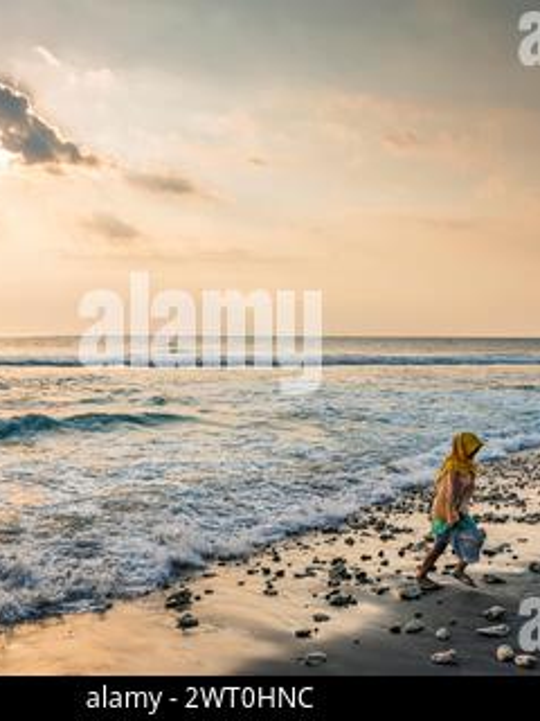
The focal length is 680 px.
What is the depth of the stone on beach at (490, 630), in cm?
748.4
